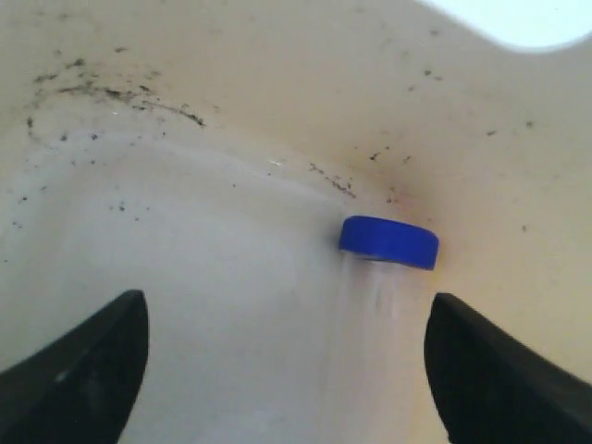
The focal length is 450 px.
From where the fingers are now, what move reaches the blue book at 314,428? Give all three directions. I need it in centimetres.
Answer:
No blue book visible
Where in the image do you see a dark blue cap, and how far from the camera (in centimetres)?
Answer:
388,242, 15.4 centimeters
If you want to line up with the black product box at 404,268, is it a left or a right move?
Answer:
Not in frame
